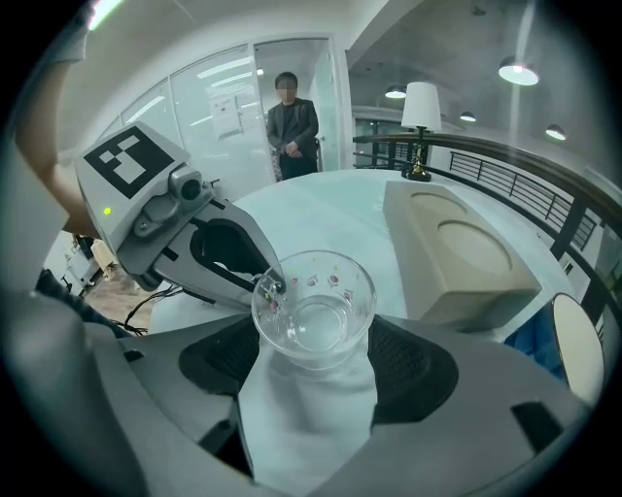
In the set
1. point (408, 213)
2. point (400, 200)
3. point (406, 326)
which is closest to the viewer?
point (406, 326)

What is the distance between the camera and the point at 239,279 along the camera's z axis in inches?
4.33

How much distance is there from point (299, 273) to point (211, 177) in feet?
6.870

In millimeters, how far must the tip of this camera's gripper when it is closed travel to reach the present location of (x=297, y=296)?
18

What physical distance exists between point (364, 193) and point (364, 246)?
9.42 inches

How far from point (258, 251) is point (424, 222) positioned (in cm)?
16.1

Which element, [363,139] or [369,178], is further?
[363,139]

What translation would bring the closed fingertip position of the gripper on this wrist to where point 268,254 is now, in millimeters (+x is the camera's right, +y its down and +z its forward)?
(-34, -45, 30)

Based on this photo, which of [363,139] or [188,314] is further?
[363,139]

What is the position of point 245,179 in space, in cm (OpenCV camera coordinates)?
(-82.4, -84.0, 164.7)

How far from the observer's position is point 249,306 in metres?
0.104

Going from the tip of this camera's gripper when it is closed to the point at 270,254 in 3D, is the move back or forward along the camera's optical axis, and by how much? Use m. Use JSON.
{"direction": "forward", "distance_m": 0.032}

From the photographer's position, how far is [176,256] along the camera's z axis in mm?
86

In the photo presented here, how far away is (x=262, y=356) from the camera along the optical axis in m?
0.108

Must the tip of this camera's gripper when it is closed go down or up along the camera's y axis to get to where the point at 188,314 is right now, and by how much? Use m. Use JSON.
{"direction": "down", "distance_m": 0.036}

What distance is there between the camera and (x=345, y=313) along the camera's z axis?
110 mm

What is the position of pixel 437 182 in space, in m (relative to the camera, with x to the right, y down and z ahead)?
(0.495, -0.250, 0.446)

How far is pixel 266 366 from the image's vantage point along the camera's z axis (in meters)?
0.101

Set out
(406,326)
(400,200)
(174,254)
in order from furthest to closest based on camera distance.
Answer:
(400,200) → (174,254) → (406,326)

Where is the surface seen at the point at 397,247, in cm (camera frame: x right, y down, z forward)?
(11.1, 0.1, 17.6)

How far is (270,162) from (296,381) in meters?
1.933

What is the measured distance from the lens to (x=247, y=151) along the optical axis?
1471 millimetres

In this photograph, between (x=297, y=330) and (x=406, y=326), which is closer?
(x=406, y=326)

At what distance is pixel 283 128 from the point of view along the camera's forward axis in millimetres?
1030

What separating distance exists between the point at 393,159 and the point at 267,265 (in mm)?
1428

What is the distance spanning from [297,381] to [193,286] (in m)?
0.106

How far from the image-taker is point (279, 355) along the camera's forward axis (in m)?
0.108
